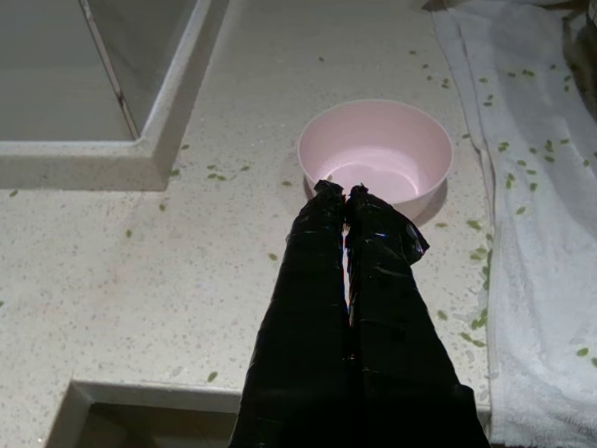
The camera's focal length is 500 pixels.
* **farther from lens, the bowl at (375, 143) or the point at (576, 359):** bowl at (375, 143)
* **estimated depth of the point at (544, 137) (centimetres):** 41.1
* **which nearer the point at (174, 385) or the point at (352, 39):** point at (174, 385)
